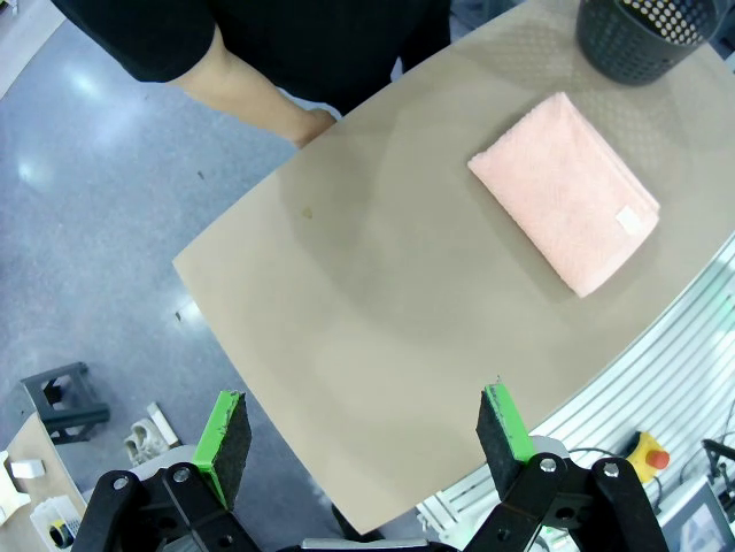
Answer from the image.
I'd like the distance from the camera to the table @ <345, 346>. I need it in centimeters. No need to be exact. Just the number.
66
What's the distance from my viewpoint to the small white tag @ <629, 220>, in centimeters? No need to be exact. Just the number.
54
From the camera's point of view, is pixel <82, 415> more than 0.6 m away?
Yep.
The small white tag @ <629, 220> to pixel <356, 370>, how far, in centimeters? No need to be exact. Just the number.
49
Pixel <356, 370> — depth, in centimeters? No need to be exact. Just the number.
65
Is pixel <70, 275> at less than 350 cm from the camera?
Yep.
